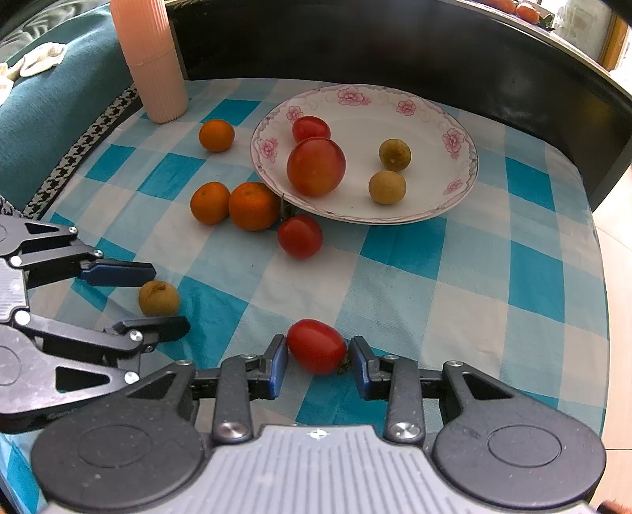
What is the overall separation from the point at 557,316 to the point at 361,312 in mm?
151

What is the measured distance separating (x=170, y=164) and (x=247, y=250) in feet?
0.47

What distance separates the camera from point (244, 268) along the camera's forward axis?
0.640 feet

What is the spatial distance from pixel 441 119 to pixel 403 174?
0.07 meters

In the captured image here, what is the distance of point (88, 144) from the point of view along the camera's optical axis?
257 mm

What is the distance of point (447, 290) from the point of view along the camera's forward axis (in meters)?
0.18

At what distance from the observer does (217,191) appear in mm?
199

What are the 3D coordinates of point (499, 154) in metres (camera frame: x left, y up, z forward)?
(-0.185, 0.123, 0.238)

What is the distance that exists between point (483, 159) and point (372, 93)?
0.415ft

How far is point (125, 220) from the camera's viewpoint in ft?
0.72

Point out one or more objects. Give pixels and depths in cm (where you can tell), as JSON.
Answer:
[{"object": "brown longan", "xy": [159, 299], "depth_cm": 16.2}, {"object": "flowered white plate", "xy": [454, 119]}, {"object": "small red tomato", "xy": [316, 346], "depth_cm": 13.1}, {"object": "pink ribbed cup", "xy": [152, 59], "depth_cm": 21.2}]

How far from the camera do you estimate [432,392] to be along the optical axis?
0.09 m

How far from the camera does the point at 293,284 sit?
18.8cm

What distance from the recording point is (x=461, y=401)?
64mm

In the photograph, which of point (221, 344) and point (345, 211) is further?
point (345, 211)

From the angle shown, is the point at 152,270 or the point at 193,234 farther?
the point at 193,234

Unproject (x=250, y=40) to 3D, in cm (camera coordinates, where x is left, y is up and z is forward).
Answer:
(8.1, 28.4, 26.7)

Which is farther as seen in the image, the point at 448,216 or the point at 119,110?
the point at 119,110
